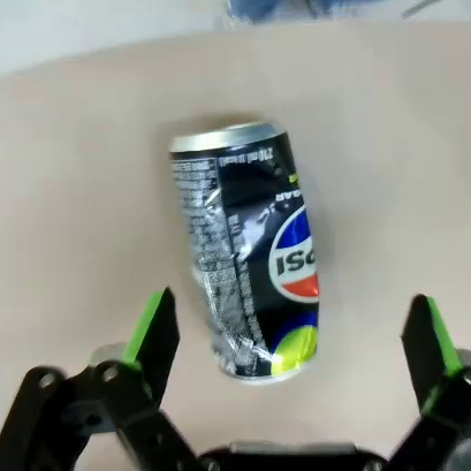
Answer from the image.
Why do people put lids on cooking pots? A lid traps heat and steam so food cooks faster.
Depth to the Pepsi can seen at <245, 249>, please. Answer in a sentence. It's 6.7 inches away.
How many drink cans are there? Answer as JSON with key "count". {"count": 1}
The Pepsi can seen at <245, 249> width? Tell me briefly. Something like 2.2 inches.
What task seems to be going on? Picking up a drink can
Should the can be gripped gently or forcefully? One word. Gently
